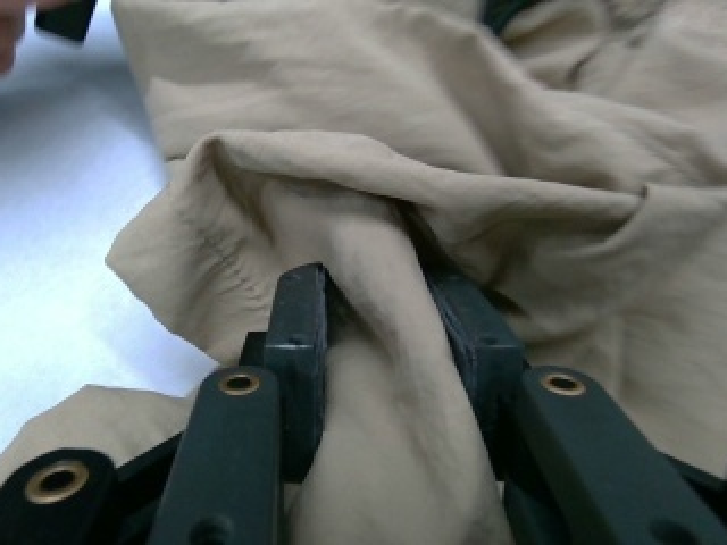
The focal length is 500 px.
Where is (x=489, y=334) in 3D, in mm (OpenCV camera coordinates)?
(19, 10, 77)

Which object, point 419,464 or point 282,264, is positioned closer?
point 419,464

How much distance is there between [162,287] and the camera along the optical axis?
109mm

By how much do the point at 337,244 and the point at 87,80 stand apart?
0.190 m

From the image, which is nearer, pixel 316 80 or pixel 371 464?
pixel 371 464

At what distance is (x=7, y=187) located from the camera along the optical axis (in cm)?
18.1

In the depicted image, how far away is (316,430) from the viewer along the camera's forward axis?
0.074 meters

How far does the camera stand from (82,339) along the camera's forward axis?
0.148 metres

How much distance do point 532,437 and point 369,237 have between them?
43mm

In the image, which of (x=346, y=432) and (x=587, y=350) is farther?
(x=587, y=350)

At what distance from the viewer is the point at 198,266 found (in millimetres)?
113

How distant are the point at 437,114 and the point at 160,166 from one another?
0.129 m

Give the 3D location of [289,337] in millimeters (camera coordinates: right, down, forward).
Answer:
(-11, 10, 75)

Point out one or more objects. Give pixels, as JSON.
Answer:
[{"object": "shorts", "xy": [528, 137]}]

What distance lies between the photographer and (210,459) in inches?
2.14

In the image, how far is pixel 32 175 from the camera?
0.184 meters

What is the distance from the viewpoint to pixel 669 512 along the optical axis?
0.163 ft

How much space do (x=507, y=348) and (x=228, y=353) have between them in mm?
74
